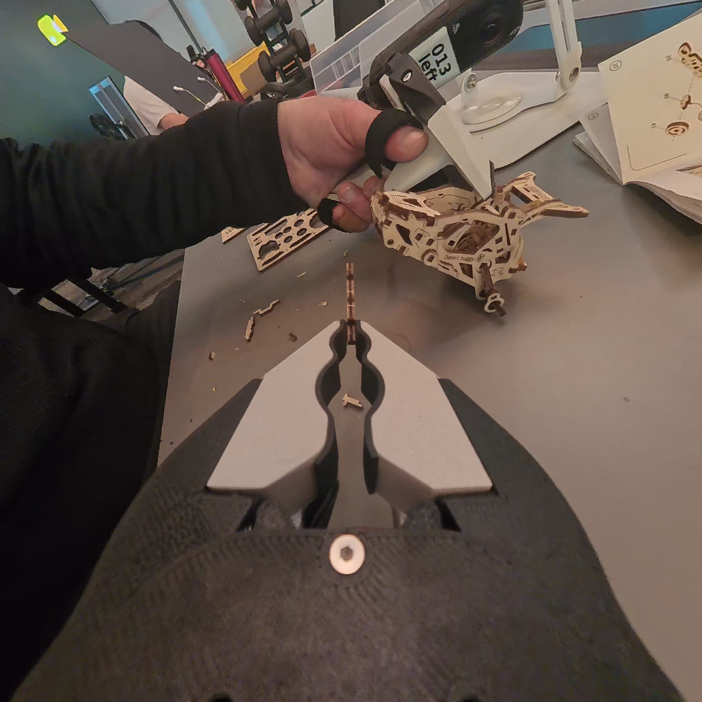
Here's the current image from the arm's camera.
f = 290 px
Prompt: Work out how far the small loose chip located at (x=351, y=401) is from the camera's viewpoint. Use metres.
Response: around 0.198 metres

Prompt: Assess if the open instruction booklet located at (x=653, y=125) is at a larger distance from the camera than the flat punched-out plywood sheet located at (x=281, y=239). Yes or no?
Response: no

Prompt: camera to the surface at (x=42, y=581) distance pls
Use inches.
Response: around 7.6 inches

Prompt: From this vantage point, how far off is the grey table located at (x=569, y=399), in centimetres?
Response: around 14.9 centimetres

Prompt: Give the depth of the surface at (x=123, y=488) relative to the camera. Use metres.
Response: around 0.242 metres

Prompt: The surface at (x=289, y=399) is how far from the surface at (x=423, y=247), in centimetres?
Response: around 12.3 centimetres

